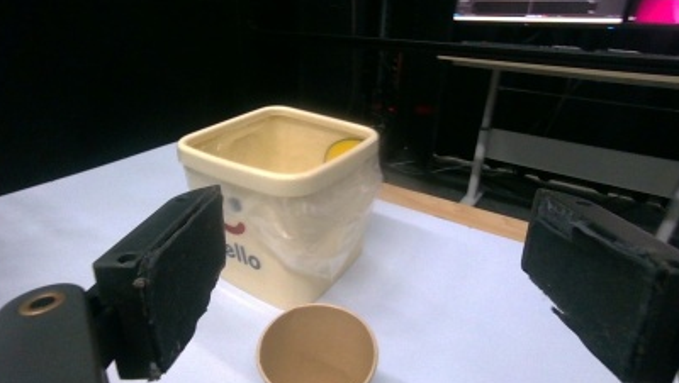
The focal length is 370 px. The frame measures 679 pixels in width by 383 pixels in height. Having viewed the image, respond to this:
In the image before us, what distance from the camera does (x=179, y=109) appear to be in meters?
1.014

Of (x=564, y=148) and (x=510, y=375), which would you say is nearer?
(x=510, y=375)

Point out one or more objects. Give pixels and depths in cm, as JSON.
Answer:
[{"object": "paper cup", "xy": [318, 349], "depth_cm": 26.8}]

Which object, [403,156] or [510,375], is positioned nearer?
[510,375]

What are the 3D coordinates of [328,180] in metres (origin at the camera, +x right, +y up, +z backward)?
(-0.009, 0.009, -0.311)

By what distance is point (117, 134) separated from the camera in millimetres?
884

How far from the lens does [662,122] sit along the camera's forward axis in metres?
1.420

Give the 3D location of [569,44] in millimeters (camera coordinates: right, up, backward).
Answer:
(904, 578, -1442)

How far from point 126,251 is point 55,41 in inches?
36.58

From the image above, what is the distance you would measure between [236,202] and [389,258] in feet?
0.659

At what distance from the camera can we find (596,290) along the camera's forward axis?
70 mm

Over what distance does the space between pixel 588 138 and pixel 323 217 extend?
5.654ft

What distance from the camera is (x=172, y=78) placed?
3.232 feet

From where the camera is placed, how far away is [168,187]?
1.911 ft

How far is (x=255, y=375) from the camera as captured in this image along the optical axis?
29.6cm

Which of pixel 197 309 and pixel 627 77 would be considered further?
pixel 627 77

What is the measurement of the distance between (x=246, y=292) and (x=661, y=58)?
1085mm

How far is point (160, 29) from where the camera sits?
93.7 cm
